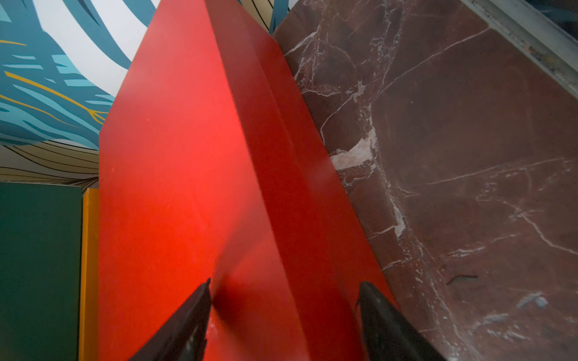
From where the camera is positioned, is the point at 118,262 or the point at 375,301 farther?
the point at 118,262

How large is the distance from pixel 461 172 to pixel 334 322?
13.0cm

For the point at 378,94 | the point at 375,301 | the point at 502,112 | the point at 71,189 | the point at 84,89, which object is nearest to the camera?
the point at 375,301

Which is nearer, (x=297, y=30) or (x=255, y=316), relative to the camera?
(x=255, y=316)

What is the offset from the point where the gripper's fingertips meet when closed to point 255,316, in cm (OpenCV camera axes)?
(-1.2, 0.1, -1.4)

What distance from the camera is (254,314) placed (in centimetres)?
8.2

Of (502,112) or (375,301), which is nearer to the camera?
(375,301)

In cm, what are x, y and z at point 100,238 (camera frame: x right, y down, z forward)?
(-20.4, 6.3, 22.6)

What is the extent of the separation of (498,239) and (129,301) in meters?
0.265

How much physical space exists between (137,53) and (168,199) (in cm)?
17.0

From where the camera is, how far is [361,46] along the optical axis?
192 mm

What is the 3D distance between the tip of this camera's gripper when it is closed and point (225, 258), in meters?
0.032

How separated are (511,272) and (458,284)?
2.7cm

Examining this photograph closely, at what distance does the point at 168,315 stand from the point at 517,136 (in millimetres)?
238

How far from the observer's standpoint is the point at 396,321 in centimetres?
7.0

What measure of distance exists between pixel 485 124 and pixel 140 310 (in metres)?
0.270

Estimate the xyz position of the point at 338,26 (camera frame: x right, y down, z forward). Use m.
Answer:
(0.056, -0.145, 0.209)

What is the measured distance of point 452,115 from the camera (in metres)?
0.145

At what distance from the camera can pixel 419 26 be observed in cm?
16.4

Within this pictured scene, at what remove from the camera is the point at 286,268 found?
0.253 feet

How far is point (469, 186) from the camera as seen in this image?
13.6 cm

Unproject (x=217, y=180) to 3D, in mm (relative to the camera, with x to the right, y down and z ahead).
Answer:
(-35, 2, 107)

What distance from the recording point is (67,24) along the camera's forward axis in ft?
0.704

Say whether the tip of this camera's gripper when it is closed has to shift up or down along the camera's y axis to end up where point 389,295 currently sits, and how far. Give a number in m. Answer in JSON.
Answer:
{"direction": "down", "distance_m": 0.030}

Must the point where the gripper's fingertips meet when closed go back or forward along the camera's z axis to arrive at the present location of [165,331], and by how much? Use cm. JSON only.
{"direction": "back", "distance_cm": 2.8}

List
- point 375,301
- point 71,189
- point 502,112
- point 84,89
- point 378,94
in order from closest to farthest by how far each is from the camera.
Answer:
point 375,301, point 502,112, point 378,94, point 84,89, point 71,189

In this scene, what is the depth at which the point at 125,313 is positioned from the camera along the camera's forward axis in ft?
0.539
